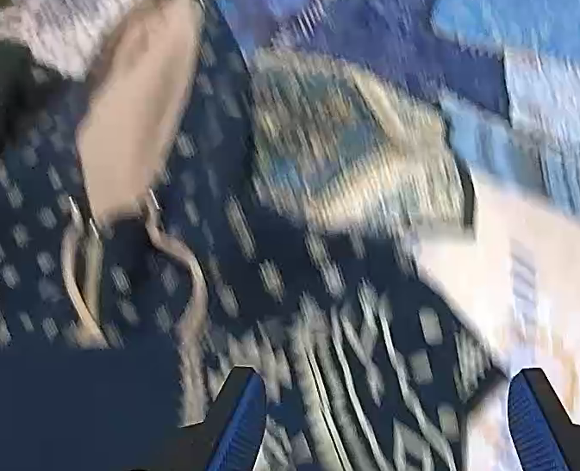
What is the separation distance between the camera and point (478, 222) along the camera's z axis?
263 mm

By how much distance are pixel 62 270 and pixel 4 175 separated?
94mm

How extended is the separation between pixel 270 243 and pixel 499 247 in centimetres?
11.5

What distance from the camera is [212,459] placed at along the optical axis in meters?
0.085

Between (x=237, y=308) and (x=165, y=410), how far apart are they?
0.063m

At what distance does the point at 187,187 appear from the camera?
0.328 m

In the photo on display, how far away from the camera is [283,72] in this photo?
1.260 ft

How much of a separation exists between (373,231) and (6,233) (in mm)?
262

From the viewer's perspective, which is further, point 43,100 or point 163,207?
point 43,100

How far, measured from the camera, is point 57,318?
0.320 m

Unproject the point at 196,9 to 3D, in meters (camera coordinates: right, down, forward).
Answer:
(-0.079, -0.178, 0.395)

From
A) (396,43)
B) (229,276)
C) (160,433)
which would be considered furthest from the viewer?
(396,43)

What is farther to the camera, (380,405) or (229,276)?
(229,276)

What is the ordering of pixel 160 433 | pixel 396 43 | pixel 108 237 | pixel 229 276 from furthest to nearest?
1. pixel 396 43
2. pixel 108 237
3. pixel 229 276
4. pixel 160 433

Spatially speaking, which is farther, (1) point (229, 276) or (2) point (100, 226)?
(2) point (100, 226)

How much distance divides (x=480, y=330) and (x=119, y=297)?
20.1cm

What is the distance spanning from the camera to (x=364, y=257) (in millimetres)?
251

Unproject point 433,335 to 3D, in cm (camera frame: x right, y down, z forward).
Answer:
(5.9, 4.2, 21.3)

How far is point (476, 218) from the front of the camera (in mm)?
266

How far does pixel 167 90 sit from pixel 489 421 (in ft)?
0.971

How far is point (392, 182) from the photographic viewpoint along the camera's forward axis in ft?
0.945

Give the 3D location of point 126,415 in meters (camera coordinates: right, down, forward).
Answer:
(-0.085, 0.089, 0.250)

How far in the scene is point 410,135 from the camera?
1.255ft
